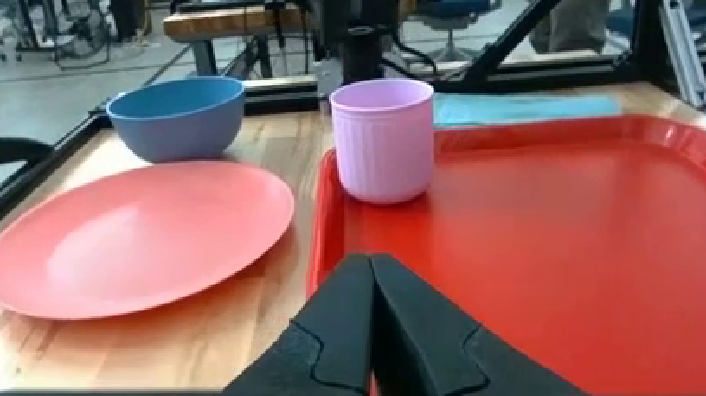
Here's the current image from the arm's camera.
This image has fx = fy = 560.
Lateral shift needed to align the end effector with the tray at 667,232?
A: 9.6 inches to the right
B: 9.6 inches to the left
A
distance camera the tray at 667,232
A: 28.0 inches
B: 16.2 inches
B
